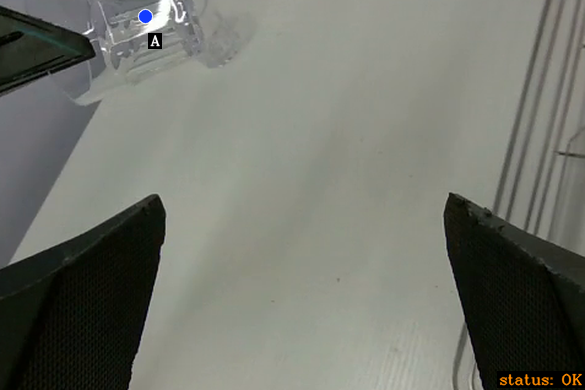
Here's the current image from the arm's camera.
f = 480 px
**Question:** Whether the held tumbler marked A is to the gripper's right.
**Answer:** no

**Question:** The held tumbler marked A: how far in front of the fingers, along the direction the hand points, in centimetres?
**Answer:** roughly 16.3 cm

